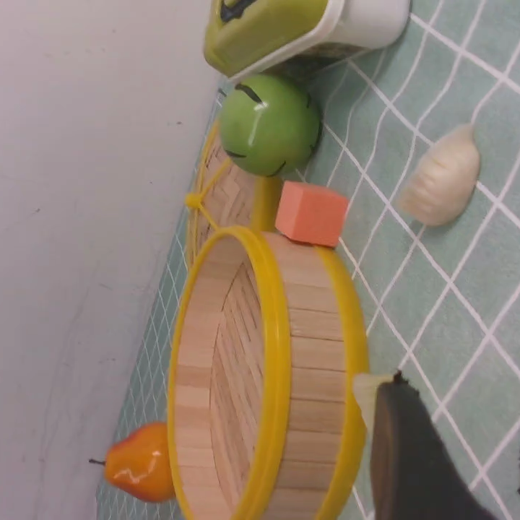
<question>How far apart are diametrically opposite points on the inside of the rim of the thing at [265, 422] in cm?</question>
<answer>21.8 centimeters</answer>
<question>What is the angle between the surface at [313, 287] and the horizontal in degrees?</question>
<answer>88 degrees</answer>
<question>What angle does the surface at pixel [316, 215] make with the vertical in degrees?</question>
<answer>2 degrees</answer>
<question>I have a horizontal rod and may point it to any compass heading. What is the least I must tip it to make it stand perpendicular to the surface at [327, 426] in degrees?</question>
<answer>0 degrees</answer>
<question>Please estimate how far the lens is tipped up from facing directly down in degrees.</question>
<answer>67 degrees</answer>
